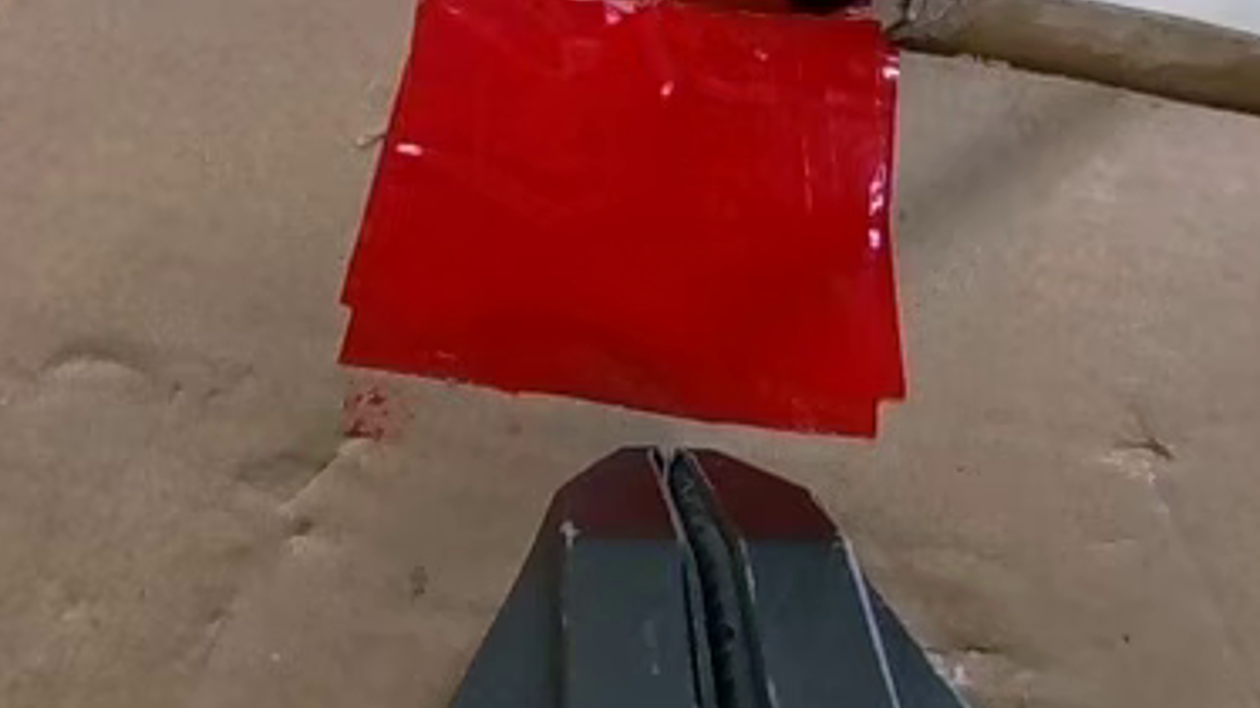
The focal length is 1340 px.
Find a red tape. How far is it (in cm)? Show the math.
Location: (631, 193)
Opposite edges: (380, 168), (888, 232)
Size in pixels = √((888 - 380)² + (232 - 168)²) = 512 px
Real size ≈ 4.6 cm
Depth = focal length × real size / size in pixels = 1340 × 4.6 / 512 = 12.0 cm
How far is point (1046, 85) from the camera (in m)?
0.129
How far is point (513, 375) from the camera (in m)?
0.112
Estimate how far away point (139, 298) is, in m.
0.113
